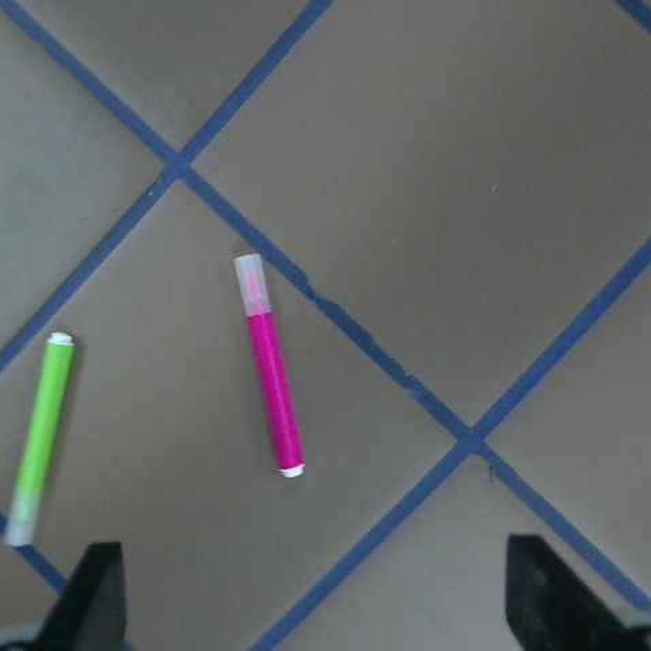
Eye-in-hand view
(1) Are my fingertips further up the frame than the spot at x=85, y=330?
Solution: no
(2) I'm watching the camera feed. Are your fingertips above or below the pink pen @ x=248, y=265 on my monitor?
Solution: below
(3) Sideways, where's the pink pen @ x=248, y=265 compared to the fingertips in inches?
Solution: left 0.9
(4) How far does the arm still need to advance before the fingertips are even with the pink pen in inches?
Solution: 8.4
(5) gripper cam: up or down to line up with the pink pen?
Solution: up
